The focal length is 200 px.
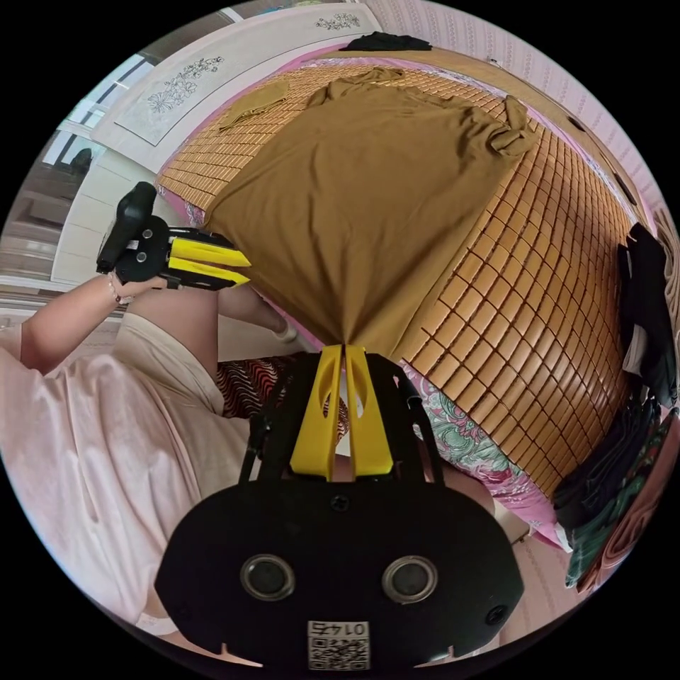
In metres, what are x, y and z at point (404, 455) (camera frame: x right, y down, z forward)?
(0.022, 0.037, 0.061)

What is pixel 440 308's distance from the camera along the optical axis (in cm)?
19.3

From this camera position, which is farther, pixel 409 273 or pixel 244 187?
pixel 244 187

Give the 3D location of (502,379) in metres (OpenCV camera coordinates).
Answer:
(0.179, 0.036, 0.176)

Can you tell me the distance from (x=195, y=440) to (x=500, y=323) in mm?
357

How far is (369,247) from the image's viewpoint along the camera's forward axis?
209 mm

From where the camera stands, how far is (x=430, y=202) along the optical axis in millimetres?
192

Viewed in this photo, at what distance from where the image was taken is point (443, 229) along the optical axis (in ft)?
0.620

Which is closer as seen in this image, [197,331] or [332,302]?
[332,302]

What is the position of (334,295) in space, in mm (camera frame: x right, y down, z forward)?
(-7, -57, 215)

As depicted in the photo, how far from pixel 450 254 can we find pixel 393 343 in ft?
0.394

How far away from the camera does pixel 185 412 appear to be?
185 mm

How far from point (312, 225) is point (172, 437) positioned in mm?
290

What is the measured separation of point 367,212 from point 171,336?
31.6 cm

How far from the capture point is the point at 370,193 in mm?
209

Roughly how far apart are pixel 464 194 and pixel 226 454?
42.7 centimetres

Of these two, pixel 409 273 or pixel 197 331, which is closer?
pixel 409 273

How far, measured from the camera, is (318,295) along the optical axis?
22.2 centimetres

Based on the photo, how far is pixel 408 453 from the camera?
2.40 inches

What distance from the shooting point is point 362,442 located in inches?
2.59

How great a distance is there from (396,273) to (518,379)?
7.36 inches
